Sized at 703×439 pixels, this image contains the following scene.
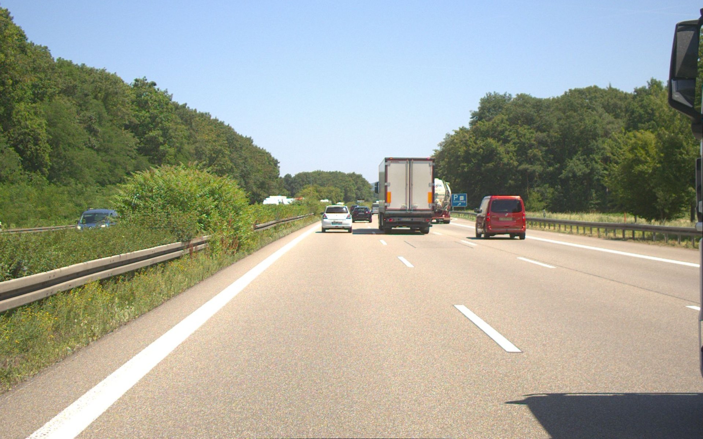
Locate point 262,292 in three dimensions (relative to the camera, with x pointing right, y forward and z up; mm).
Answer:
(-1431, 20745, -1278)

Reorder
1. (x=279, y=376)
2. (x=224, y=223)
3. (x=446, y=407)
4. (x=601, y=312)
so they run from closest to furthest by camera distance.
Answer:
1. (x=446, y=407)
2. (x=279, y=376)
3. (x=601, y=312)
4. (x=224, y=223)

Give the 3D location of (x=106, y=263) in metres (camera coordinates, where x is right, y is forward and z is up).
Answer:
(-3.39, 17.57, -0.67)

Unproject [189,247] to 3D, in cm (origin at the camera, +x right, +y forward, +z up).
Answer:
(-339, 2673, -69)

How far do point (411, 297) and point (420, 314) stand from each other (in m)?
2.97

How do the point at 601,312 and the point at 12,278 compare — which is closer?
the point at 12,278

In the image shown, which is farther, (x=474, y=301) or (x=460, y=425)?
(x=474, y=301)

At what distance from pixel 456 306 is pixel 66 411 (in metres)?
10.2

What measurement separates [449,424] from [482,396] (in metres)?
1.26

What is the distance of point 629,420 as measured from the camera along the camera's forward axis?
8828 millimetres

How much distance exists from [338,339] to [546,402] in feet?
15.1

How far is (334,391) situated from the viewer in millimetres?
10122

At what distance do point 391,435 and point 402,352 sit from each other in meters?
4.64

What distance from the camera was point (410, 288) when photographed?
22.1 meters

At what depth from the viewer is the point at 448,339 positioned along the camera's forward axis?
13979 mm

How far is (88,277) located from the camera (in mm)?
16341

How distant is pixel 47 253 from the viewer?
14.6m

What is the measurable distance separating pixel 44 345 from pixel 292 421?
16.2ft

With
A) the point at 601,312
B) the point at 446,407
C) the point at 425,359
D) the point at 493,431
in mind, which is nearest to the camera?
the point at 493,431

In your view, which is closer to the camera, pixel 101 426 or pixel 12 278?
pixel 101 426

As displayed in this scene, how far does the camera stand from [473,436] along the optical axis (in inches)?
326

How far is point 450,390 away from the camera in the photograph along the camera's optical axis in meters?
10.3

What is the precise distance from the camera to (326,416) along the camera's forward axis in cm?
892
